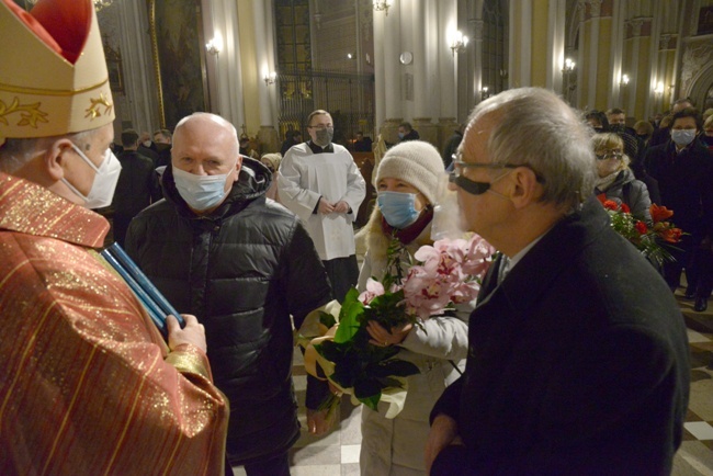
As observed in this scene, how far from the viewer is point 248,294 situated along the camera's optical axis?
1.94 meters

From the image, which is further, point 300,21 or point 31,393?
point 300,21

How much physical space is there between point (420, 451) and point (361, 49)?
1979 cm

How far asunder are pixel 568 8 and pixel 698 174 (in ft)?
85.4

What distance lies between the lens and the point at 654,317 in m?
0.95

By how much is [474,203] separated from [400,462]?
3.56 feet

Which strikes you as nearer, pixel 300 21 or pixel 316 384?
pixel 316 384

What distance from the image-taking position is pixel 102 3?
13523 millimetres

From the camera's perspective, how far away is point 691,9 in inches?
998

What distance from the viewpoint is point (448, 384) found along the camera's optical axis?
1875mm

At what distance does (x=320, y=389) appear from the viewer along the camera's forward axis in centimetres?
201

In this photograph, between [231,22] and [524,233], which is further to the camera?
[231,22]

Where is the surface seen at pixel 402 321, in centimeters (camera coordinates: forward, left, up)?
(159, -14, -27)

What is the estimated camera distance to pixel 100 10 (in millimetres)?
15562

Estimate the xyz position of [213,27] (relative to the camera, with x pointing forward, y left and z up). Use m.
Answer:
(14.06, 4.03, 5.92)

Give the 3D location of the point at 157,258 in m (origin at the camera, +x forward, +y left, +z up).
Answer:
(1.98, 0.79, -0.08)

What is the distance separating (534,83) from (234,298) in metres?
12.5

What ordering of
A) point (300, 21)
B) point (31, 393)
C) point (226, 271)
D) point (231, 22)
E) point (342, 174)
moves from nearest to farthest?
point (31, 393)
point (226, 271)
point (342, 174)
point (231, 22)
point (300, 21)

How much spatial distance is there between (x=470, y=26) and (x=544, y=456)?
73.3ft

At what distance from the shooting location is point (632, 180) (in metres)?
3.84

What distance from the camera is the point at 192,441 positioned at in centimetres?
108

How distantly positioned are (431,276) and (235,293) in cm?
80

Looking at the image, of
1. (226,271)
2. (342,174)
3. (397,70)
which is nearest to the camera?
(226,271)
